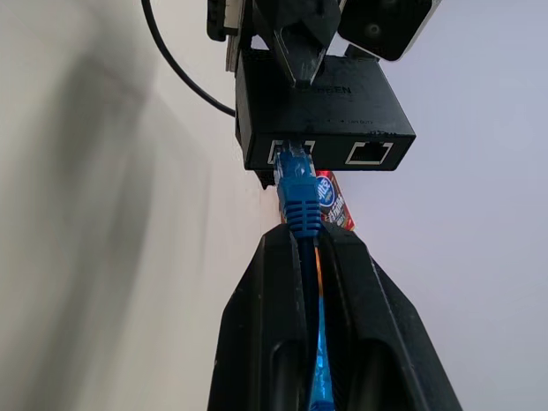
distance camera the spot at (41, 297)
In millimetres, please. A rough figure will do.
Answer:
The camera is 137 mm from the spot at (41, 297).
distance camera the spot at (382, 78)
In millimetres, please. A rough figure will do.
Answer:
The camera is 144 mm from the spot at (382, 78).
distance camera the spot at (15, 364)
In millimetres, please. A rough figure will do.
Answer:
The camera is 122 mm from the spot at (15, 364).
